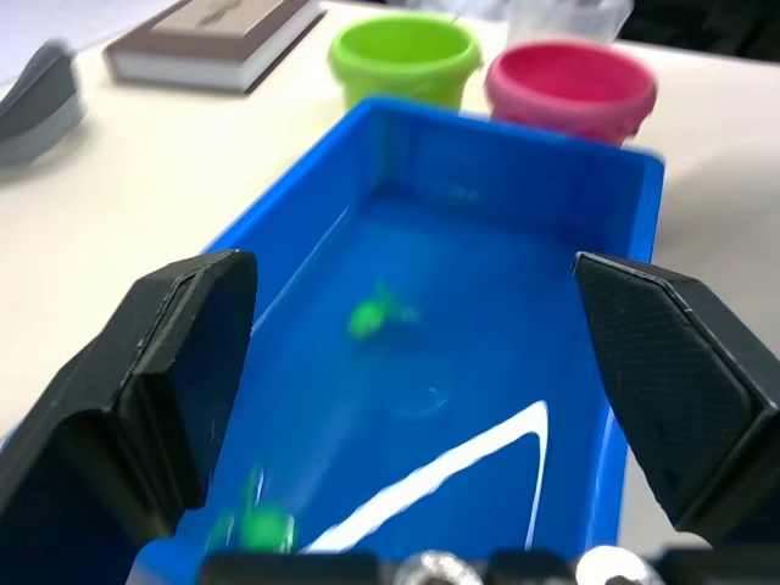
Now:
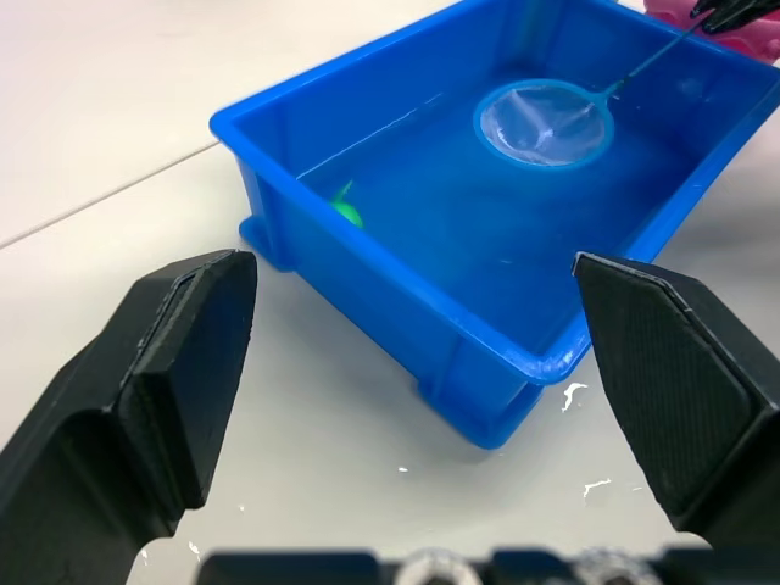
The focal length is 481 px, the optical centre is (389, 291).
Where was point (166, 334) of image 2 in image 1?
on the gripper
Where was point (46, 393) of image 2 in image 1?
on the gripper
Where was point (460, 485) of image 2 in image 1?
out of view
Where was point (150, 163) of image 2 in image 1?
out of view
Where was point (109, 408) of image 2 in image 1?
on the gripper
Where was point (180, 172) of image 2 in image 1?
out of view
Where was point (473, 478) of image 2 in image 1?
out of view
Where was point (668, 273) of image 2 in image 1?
on the gripper
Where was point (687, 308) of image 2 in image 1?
on the gripper
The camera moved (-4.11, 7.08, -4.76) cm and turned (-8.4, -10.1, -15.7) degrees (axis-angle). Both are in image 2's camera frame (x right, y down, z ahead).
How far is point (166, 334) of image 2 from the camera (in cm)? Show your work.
Match in image 1: it moves with the camera, so can't triangulate
Depth ~ 6.1 cm
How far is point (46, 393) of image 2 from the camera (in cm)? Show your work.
Match in image 1: it moves with the camera, so can't triangulate
Depth ~ 5.7 cm
